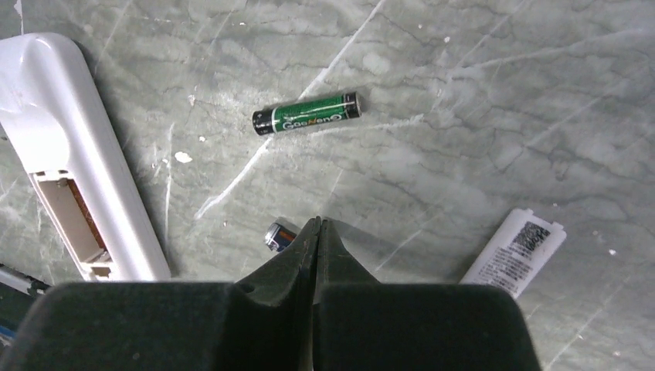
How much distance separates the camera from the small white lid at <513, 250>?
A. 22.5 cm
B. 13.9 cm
B. 13.9 cm
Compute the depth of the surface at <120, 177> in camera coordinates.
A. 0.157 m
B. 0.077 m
A. 0.157 m
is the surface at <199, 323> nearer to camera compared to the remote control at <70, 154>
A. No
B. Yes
B. Yes
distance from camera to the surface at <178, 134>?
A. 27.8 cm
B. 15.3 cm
B. 15.3 cm
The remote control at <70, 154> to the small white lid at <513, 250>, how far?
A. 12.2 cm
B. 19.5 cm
B. 19.5 cm
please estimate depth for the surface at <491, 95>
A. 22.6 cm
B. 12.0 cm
B. 12.0 cm
